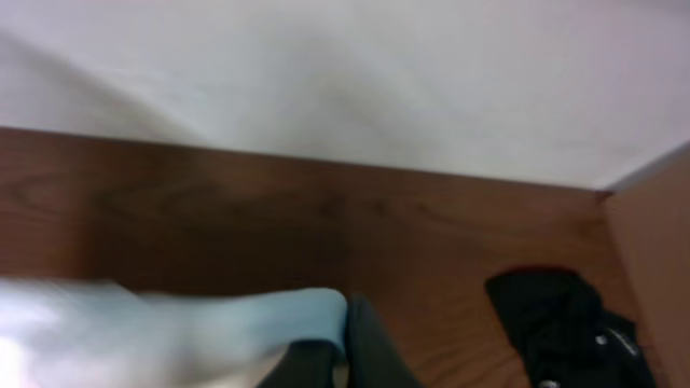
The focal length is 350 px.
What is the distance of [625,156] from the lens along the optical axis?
1.956 ft

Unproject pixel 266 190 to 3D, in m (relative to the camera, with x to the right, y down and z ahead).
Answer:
(-0.121, -0.003, 0.566)

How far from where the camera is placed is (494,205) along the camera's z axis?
637 millimetres

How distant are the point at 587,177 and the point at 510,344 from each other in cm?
35.7

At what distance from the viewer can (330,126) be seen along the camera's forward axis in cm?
52.9

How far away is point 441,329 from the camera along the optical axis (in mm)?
516

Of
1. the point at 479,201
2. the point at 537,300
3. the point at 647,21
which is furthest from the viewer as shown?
the point at 479,201

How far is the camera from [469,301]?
543 mm

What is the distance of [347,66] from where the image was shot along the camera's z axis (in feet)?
1.40

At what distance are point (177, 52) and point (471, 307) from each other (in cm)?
53.9

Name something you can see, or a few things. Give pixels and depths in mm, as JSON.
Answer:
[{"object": "black garment", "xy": [566, 324], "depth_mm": 531}]

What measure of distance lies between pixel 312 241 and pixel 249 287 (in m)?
0.11

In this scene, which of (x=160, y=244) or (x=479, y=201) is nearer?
(x=160, y=244)

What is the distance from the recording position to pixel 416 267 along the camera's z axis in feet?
1.81

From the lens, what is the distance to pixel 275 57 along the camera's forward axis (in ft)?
1.36

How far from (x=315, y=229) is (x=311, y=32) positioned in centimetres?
28.6

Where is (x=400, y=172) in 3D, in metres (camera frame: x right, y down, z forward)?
(0.106, -0.035, 0.631)

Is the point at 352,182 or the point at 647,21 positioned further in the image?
the point at 352,182
